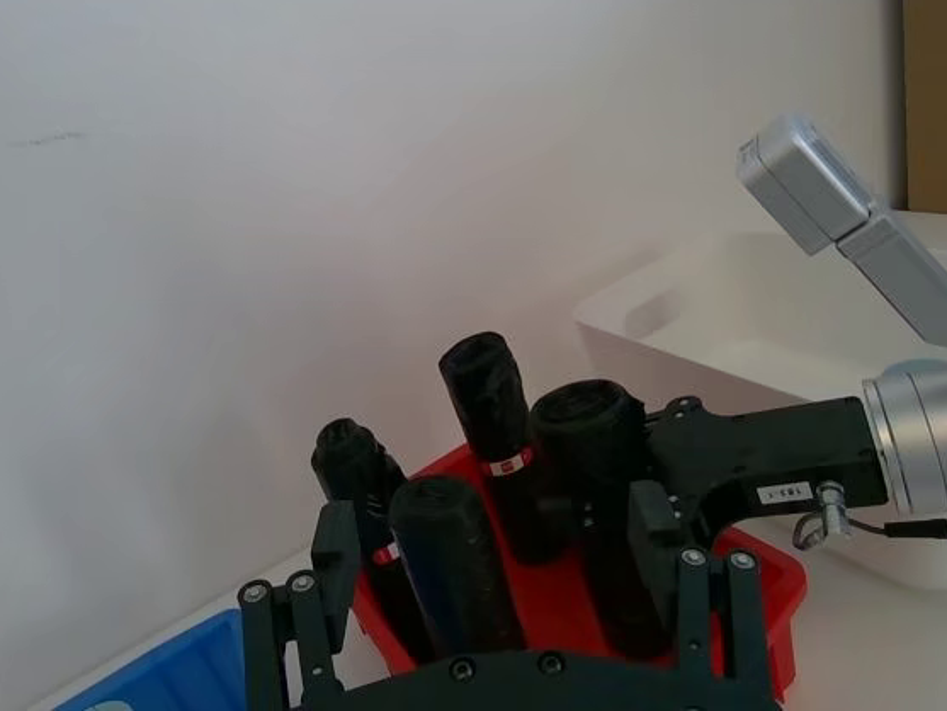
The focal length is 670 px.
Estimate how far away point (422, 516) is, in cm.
27.4
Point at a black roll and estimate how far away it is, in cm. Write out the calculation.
Position in the image: (441, 524)
Edges: (411, 582), (499, 553)
Apparent span = √((499 - 411)² + (582 - 553)²) = 93 px
Actual span ≈ 3.9 cm
Distance = focal length × actual span / apparent span = 670 × 3.9 / 93 = 28.1 cm
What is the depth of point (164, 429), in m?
0.47
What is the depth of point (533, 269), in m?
0.60
